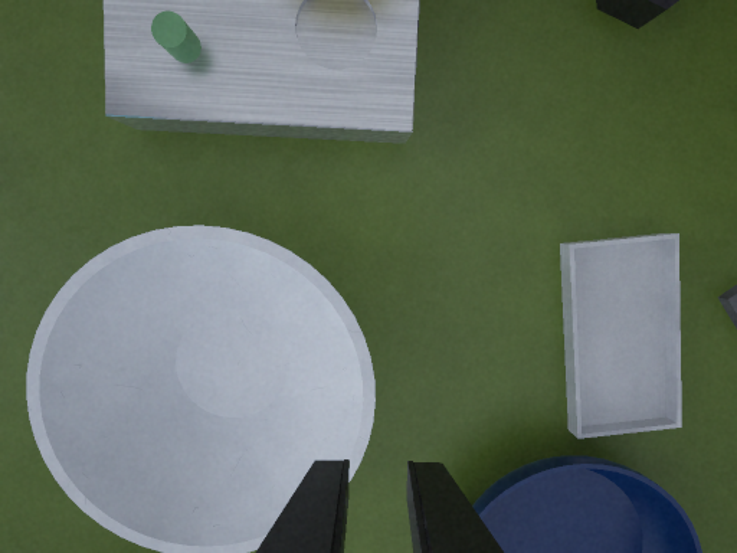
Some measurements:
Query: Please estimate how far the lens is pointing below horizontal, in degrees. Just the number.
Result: 83
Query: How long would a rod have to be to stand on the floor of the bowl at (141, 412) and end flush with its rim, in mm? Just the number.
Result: 45
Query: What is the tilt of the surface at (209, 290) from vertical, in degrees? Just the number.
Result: 43
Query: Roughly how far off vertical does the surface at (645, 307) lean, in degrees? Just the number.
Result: 90
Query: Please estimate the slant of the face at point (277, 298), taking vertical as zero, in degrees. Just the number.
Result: 42
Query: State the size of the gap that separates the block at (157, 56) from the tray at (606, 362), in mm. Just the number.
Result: 91
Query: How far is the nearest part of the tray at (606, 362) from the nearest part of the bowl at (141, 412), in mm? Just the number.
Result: 106
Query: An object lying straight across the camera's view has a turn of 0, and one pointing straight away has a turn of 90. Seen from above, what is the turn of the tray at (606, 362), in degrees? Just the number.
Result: 85
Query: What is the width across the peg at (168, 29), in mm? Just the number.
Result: 13
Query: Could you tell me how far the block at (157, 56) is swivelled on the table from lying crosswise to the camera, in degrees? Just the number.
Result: 3
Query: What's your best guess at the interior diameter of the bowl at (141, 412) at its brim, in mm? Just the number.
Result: 126
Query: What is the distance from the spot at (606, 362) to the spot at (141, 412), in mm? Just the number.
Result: 227
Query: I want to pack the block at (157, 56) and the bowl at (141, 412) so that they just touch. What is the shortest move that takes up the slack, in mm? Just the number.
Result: 47
